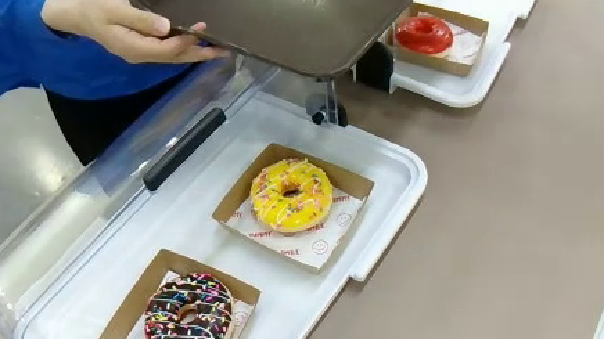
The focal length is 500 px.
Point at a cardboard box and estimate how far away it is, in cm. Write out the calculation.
Position in the image: (348, 181)
Edges: (242, 176), (350, 230)
Size in the image = √((350 - 242)² + (230 - 176)²) = 121 px
True size ≈ 14.1 cm
Distance from the camera = focal length · true size / size in the image = 500 · 14.1 / 121 = 58.3 cm
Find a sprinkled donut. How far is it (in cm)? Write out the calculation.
Position in the image: (187, 320)
Edges: (144, 317), (232, 317)
Size in the image = 232 - 144 = 88 px
True size ≈ 9.1 cm
Distance from the camera = focal length · true size / size in the image = 500 · 9.1 / 88 = 51.7 cm
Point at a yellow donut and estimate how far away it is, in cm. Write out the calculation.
Position in the image: (292, 193)
Edges: (255, 213), (327, 177)
Size in the image = √((327 - 255)² + (213 - 177)²) = 80 px
True size ≈ 9.2 cm
Distance from the camera = focal length · true size / size in the image = 500 · 9.2 / 80 = 57.5 cm
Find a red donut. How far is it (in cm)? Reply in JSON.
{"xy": [427, 36], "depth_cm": 67.5}
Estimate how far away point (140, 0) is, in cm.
52.9
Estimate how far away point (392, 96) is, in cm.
67.0
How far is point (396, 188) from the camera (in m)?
0.57
